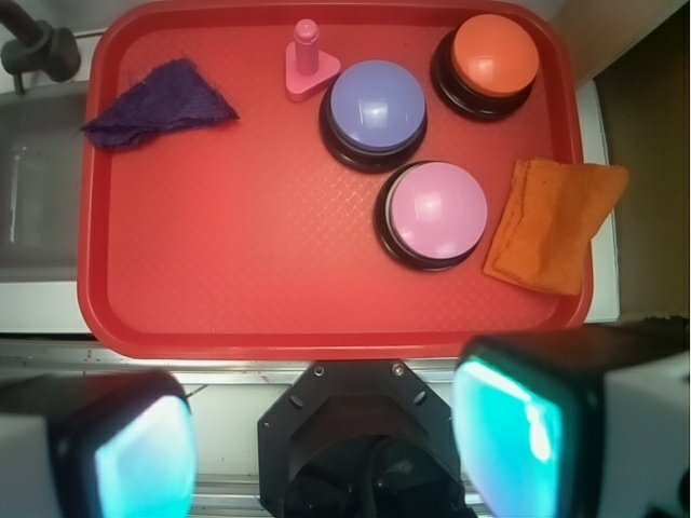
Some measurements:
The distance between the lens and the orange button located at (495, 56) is 26.0 cm.
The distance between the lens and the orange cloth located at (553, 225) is 27.2 cm.
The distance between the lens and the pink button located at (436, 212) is 25.5 cm.
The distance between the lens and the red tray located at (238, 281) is 28.4 cm.
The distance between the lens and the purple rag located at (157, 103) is 27.7 cm.
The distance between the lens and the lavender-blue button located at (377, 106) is 26.0 cm.
